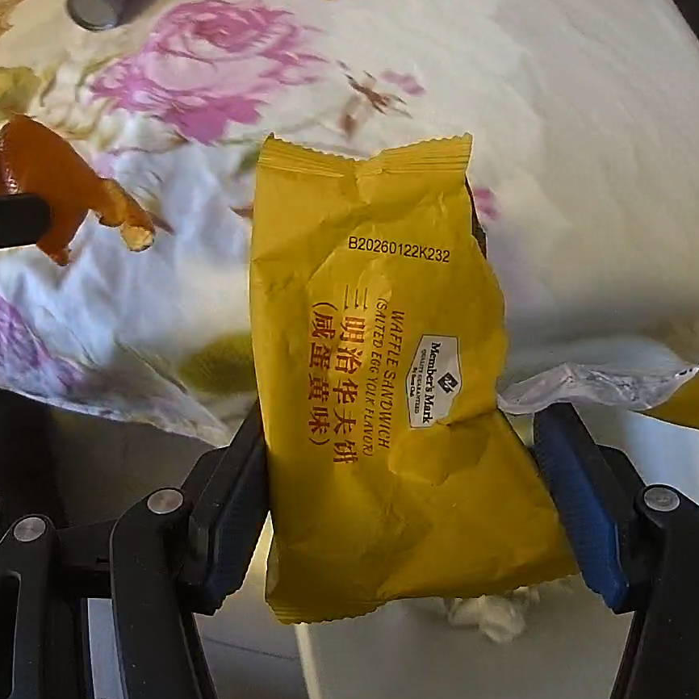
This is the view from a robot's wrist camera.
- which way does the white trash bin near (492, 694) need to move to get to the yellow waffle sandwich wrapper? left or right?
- left
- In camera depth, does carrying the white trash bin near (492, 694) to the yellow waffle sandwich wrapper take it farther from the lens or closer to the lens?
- closer
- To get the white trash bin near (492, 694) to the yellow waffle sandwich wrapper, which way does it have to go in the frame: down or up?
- up
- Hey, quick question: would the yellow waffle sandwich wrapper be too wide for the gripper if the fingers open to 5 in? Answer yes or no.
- no
